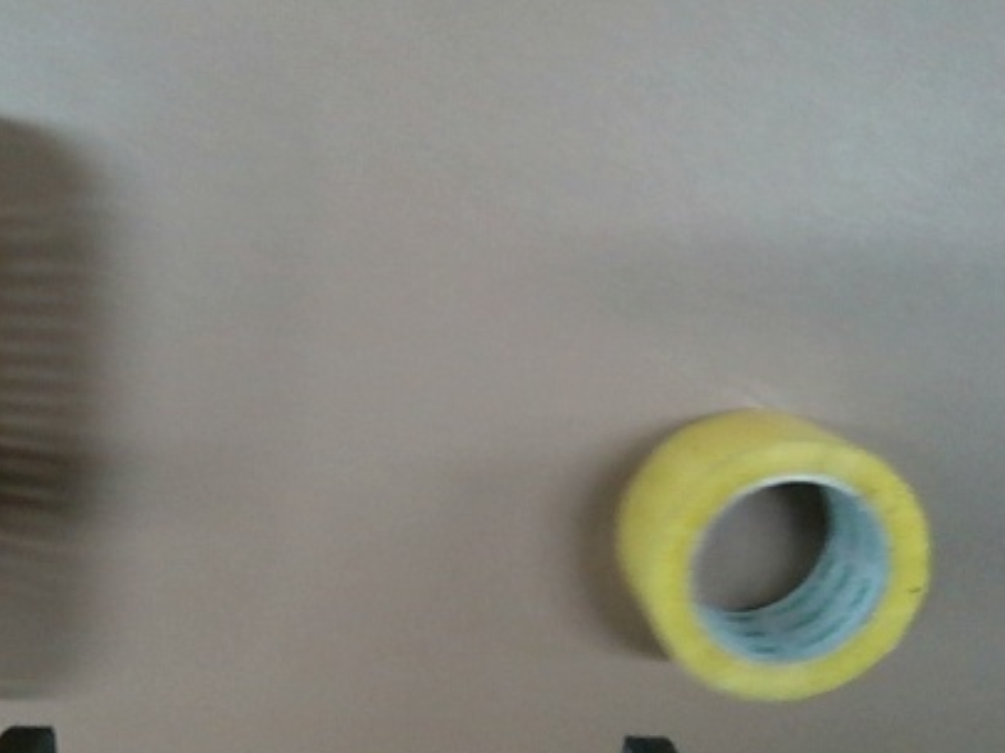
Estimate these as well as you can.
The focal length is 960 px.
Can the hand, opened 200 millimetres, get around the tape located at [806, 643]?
yes

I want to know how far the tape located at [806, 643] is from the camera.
387 millimetres

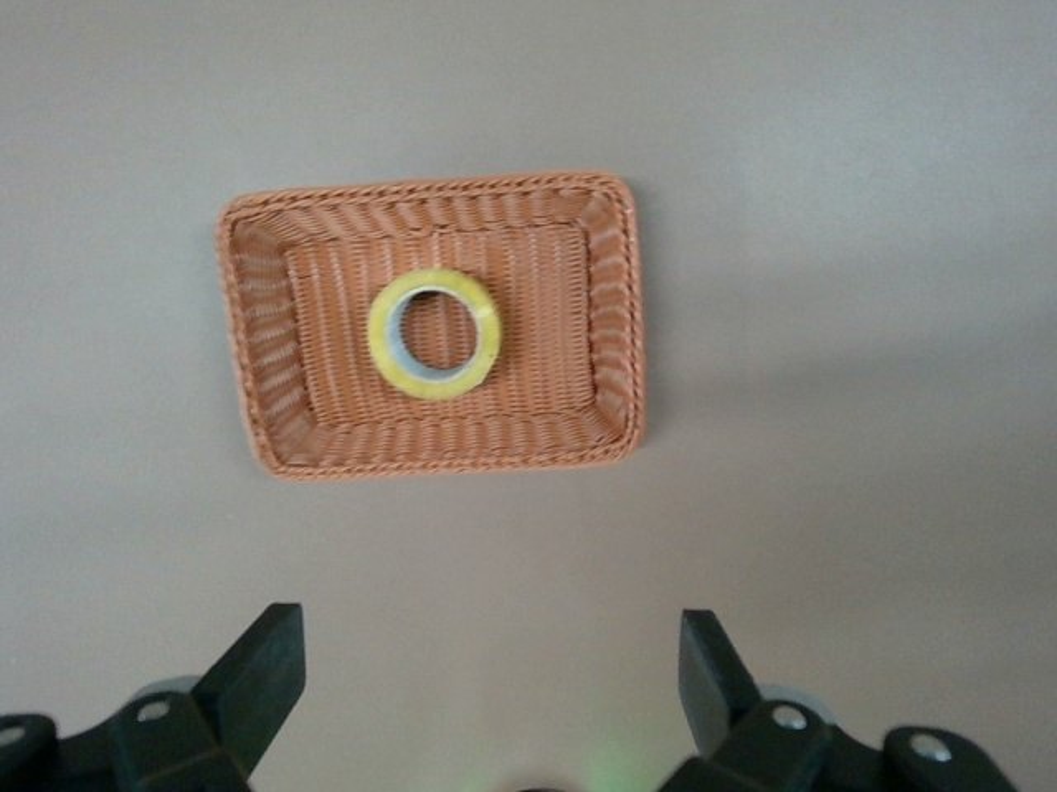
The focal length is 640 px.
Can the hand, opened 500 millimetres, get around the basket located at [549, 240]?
yes

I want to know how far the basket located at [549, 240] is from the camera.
575 millimetres

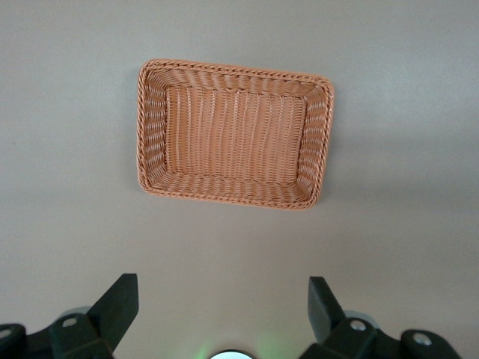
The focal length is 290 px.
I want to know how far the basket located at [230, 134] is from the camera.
579 millimetres

